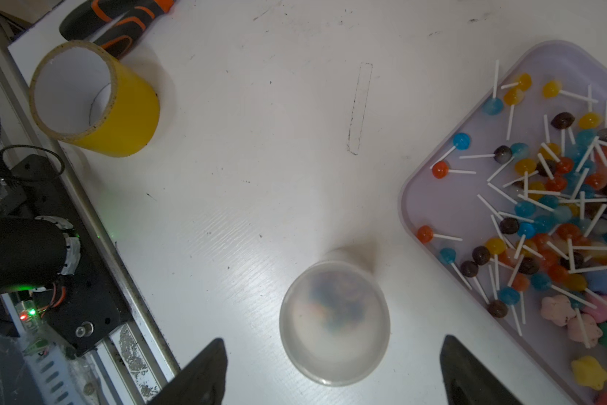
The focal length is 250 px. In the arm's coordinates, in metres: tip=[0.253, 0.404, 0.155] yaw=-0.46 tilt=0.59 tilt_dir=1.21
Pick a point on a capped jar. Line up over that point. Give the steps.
Capped jar: at (335, 341)
Going straight down, the gripper lands at: (331, 332)
Gap right in the image ~ 0.002 m
Gap up in the image ~ -0.004 m
Image right, in the arm's axes = (cos(yaw), sin(yaw)) = (cos(-0.46), sin(-0.46)) = (0.896, -0.444)
Image up, in the arm's axes = (-sin(yaw), cos(yaw)) = (0.444, 0.896)
Move = gap right * image right + gap up * image up = 0.002 * (0.896, -0.444) + (-0.004) * (0.444, 0.896) = (0.000, -0.004) m
Target = tip + move = (0.253, 0.404) + (0.000, -0.004) = (0.253, 0.400) m
Distance to move = sqrt(0.000**2 + (-0.004)**2) = 0.004 m
Lined up to begin with (within 0.02 m)? 0.004 < 0.02, so yes
